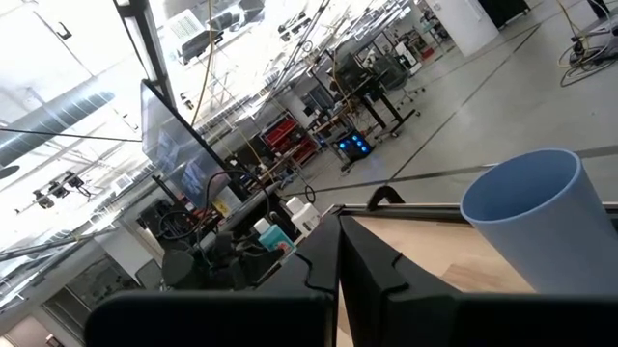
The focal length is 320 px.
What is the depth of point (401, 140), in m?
4.597
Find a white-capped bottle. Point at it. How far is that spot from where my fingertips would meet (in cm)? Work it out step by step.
Where the fingertips would meet: pixel (340, 228), depth ≈ 10.9 cm
White-capped bottle: pixel (305, 218), depth ≈ 58.2 cm
Ahead = object depth - fingertip depth = 58.2 - 10.9 = 47.3 cm
Right of the fingertips ≈ -1.8 cm
Down from the fingertips ≈ 6.1 cm
Straight-line distance = √(ahead² + right² + down²) = √(47.3² + (-1.8)² + 6.1²) = 47.7 cm
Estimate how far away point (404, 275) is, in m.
0.065
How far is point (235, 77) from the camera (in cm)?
478.4
